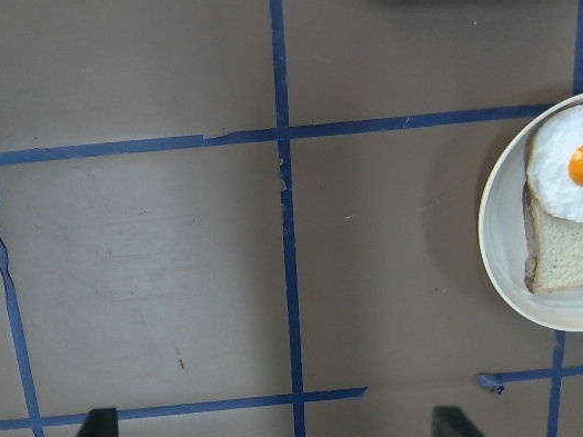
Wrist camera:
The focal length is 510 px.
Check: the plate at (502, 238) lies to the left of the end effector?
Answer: No
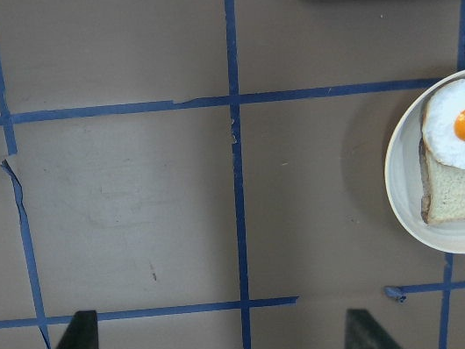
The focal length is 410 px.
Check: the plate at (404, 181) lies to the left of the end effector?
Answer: No
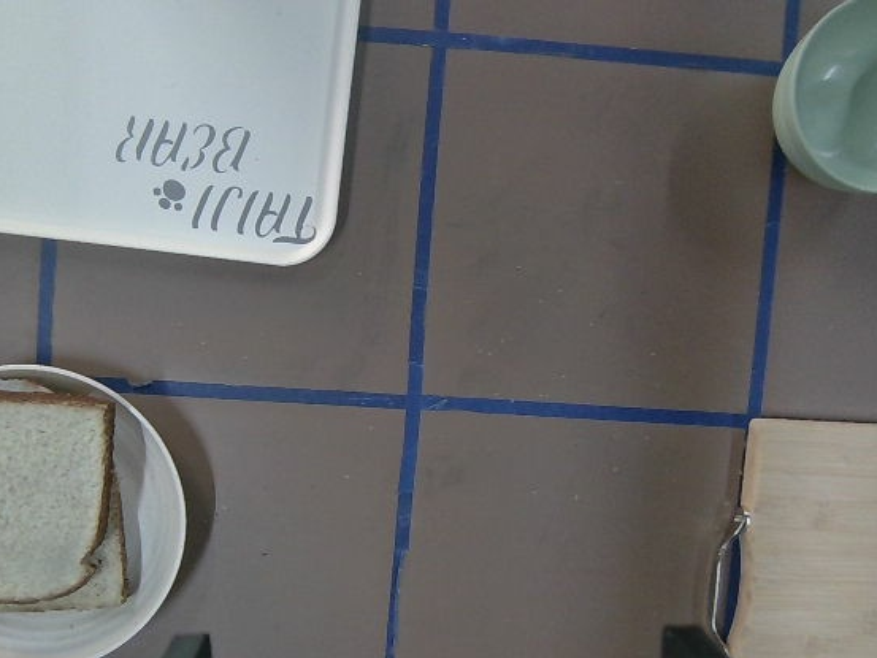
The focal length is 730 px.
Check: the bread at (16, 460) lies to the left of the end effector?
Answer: Yes
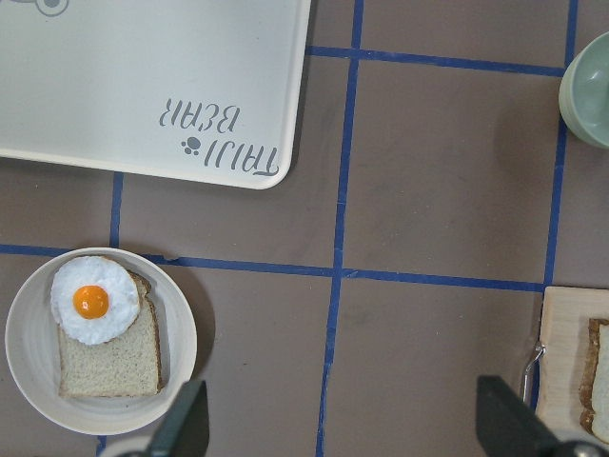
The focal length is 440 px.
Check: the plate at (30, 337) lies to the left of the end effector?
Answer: Yes
